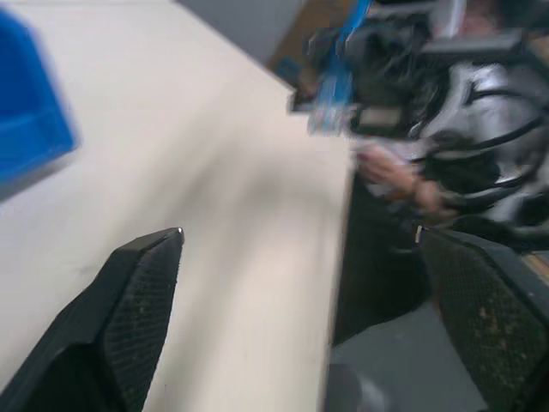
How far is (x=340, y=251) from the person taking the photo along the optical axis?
0.323m

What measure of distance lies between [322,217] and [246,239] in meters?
0.108

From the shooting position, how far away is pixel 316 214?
1.122 ft

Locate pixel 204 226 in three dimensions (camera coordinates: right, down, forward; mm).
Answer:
(-51, 14, 246)

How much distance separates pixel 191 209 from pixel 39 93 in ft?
0.376

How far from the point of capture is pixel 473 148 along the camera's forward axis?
0.248 metres

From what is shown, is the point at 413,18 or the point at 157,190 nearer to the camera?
the point at 413,18

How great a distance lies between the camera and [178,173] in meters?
0.266

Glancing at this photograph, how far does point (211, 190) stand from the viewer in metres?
0.275

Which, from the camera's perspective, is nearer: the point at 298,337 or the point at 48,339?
the point at 48,339

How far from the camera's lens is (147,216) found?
0.727 feet

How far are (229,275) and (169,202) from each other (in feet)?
0.220

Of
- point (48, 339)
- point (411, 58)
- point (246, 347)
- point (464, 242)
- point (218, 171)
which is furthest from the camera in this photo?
point (218, 171)

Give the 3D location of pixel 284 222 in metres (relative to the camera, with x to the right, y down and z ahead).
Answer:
(0.009, 0.014, 0.302)

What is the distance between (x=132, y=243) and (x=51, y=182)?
15.1 cm

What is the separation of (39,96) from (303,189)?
0.787 feet

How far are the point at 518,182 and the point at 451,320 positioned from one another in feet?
0.752

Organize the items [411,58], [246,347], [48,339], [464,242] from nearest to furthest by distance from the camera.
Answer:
[48,339]
[464,242]
[411,58]
[246,347]

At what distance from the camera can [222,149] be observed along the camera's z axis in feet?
1.060

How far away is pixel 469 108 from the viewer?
0.754ft

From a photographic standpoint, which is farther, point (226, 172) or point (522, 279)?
point (226, 172)

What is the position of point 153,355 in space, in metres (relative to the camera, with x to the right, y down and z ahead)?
(-0.027, 0.034, 0.076)

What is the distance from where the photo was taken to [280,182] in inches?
13.54
